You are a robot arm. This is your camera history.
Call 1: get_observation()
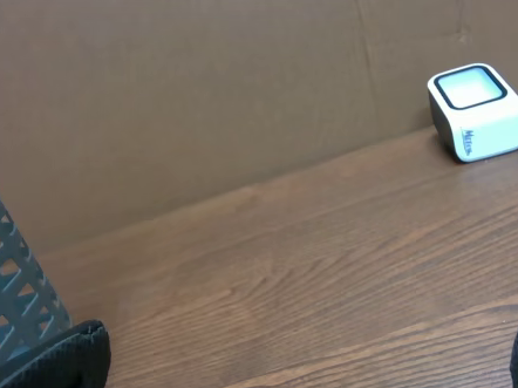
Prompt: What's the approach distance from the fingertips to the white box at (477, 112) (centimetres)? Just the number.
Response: 39.4

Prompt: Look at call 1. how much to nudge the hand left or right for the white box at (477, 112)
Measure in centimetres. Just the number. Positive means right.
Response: 20.9

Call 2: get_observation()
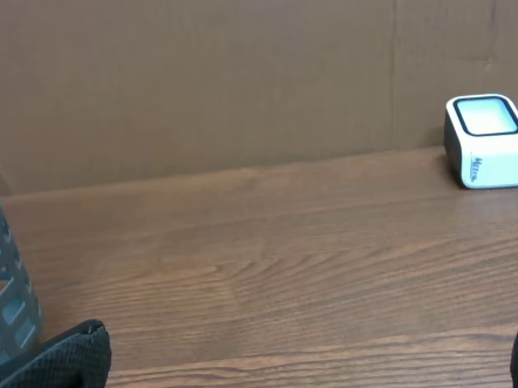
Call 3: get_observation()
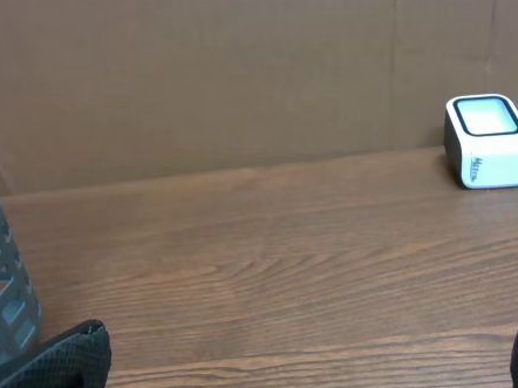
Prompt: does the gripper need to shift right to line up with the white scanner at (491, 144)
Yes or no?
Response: yes

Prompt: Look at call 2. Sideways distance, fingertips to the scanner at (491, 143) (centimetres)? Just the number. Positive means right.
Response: 22.6

